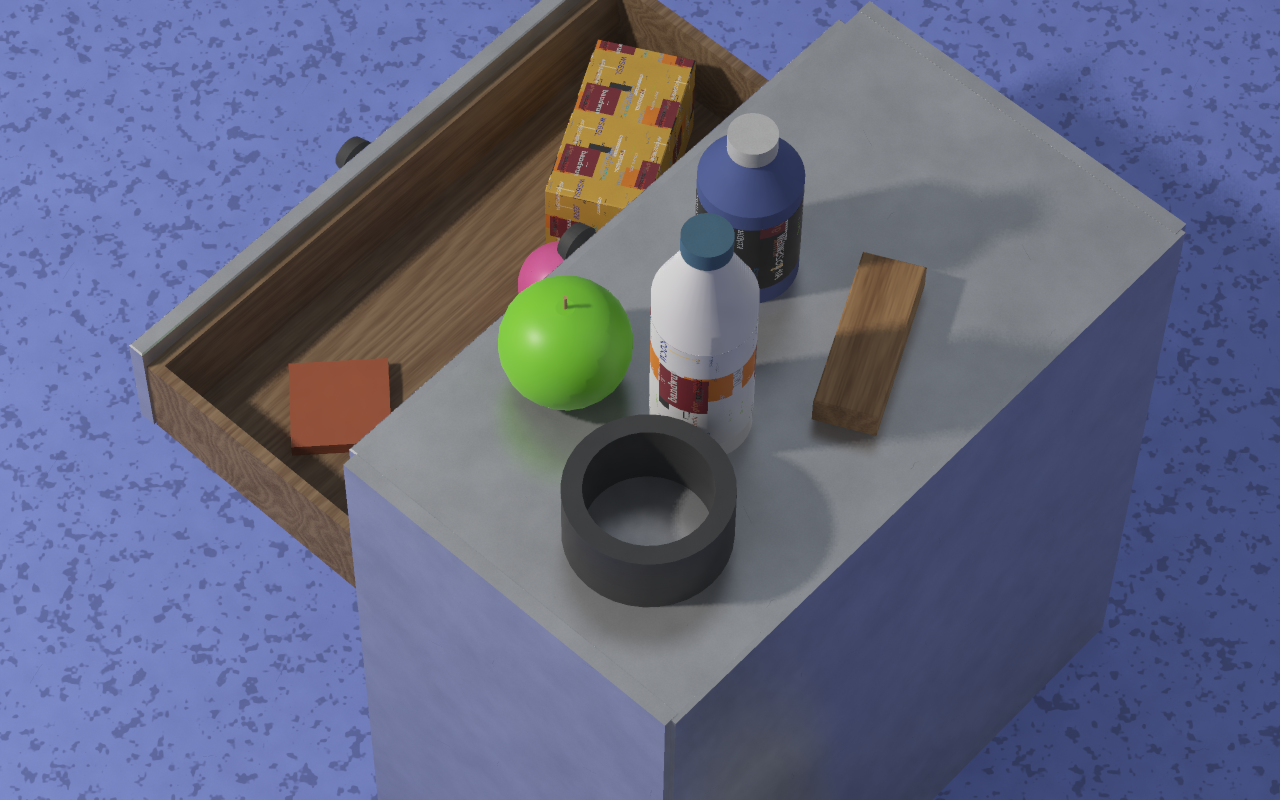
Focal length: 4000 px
The tile at (336, 403) appears at a camera distance of 2.57 m.
The actual distance between the tile at (336, 403) and the block at (869, 343) is close to 0.39 m.
The z-distance from the camera to the bottle at (757, 198) is 2.32 m.
From the viewpoint, pixel (1065, 130) is farther than pixel (741, 466) by approximately 0.74 m.
Going straight from the bottle at (757, 198) to pixel (1065, 130) covers 0.80 m.
